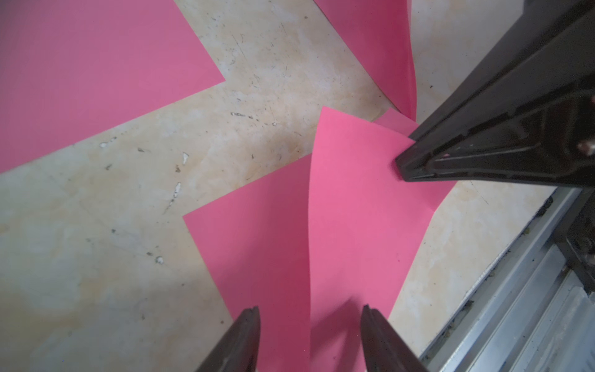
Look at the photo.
Which gripper-frame move puts the fingers right at the pink paper located at (98, 62)?
A. right 0.136 meters, down 0.098 meters and forward 0.098 meters
B. left 0.136 meters, down 0.098 meters and forward 0.098 meters
C. right 0.136 meters, up 0.098 meters and forward 0.098 meters
D. left 0.136 meters, up 0.098 meters and forward 0.098 meters
=> D.
